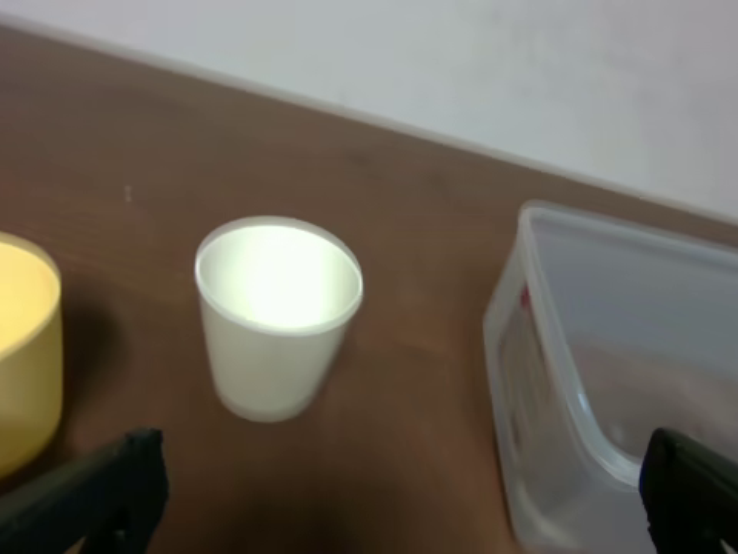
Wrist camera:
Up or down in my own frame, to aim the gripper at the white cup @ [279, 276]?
down
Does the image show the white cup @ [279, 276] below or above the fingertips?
above
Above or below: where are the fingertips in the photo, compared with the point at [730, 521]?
above
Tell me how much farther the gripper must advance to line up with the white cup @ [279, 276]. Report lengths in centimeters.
roughly 17.5 cm
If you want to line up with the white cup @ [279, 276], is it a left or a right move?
left
